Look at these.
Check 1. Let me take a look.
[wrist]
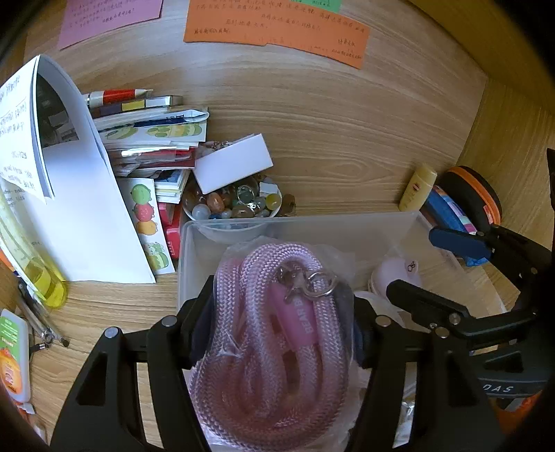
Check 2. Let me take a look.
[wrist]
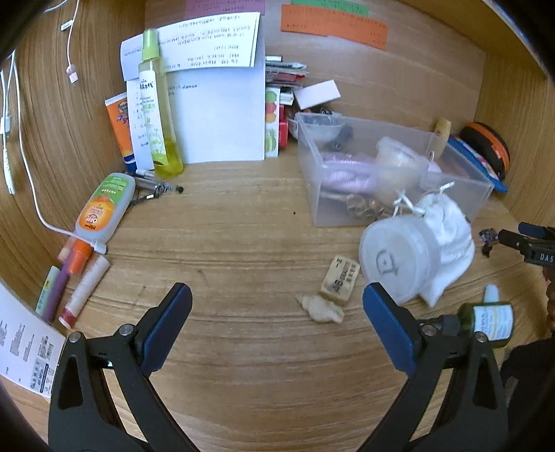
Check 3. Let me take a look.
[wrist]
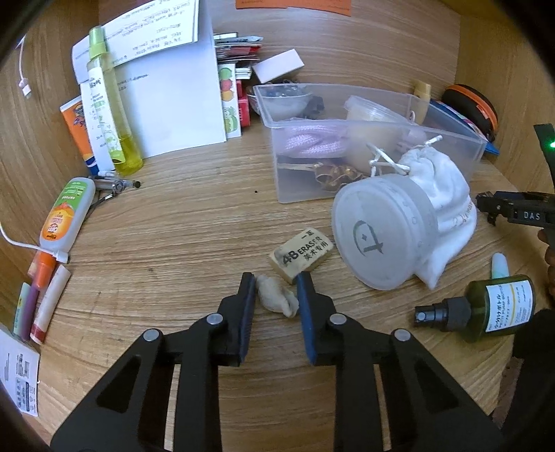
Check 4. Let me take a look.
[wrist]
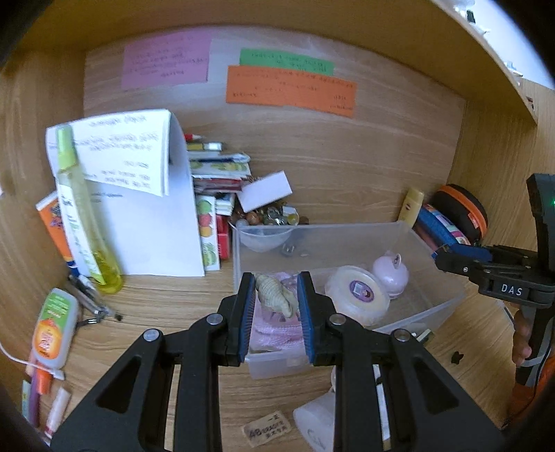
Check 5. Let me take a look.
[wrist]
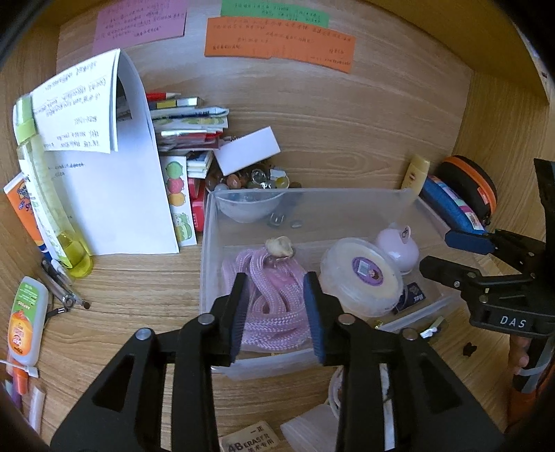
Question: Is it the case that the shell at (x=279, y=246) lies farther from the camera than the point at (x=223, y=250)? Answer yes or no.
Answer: no

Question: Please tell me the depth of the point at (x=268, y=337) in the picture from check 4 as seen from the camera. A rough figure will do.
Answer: 16 cm

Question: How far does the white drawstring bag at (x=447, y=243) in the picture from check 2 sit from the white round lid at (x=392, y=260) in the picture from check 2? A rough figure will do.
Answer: 5 cm

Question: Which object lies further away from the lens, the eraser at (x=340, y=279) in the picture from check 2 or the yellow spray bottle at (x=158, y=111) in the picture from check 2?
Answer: the yellow spray bottle

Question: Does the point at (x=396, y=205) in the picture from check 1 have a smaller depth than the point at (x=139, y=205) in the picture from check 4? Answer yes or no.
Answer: no

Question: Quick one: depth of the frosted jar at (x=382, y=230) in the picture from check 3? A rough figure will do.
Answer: 10 cm

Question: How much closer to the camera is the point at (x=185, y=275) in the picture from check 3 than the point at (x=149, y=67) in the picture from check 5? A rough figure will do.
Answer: 5 cm

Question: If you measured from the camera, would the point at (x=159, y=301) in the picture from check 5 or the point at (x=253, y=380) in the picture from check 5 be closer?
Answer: the point at (x=253, y=380) in the picture from check 5

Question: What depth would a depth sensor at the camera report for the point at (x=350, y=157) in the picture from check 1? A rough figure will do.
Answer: 29 cm

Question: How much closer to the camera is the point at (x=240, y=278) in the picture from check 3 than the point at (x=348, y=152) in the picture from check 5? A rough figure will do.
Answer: 20 cm

